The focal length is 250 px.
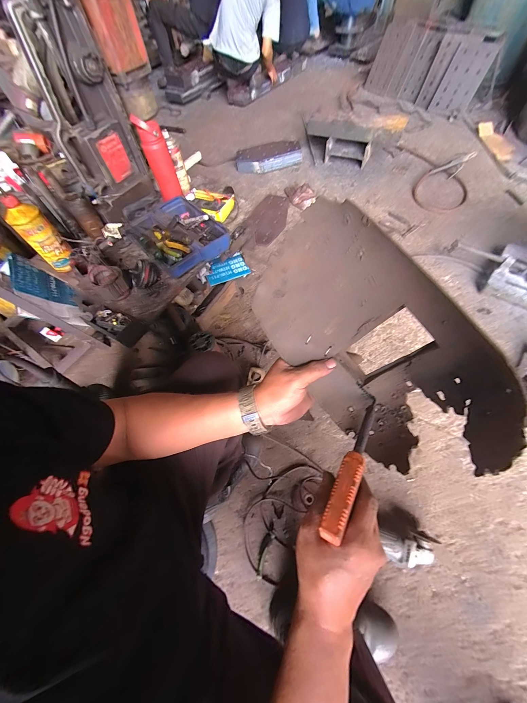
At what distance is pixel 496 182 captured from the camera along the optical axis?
140.9 centimetres

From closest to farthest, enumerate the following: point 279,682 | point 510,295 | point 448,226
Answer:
point 279,682
point 510,295
point 448,226

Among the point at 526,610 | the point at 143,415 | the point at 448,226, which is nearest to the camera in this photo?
the point at 143,415

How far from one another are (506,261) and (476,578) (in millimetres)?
1109

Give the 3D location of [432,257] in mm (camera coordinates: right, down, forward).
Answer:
(791, -440, 1183)

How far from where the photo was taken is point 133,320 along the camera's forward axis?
0.740 m

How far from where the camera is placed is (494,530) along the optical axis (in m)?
0.680

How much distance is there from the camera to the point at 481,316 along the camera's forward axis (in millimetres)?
1009

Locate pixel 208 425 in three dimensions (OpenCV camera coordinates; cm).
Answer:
(-7.8, 10.5, 35.9)

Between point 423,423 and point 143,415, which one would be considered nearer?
point 143,415

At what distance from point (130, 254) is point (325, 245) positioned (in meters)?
0.787

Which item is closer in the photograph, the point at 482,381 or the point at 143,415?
the point at 482,381

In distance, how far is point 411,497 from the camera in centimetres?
73.2

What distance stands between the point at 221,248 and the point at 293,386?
2.066ft

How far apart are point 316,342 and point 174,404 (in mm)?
226

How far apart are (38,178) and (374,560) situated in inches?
48.31

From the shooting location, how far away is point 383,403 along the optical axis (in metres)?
0.334

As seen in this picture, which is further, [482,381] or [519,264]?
[519,264]

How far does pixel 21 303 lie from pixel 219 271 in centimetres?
64.8

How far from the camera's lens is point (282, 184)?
4.912 feet

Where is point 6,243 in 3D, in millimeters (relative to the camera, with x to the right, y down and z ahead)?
(-996, -418, 980)

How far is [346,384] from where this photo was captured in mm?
345

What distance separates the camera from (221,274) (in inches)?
41.34
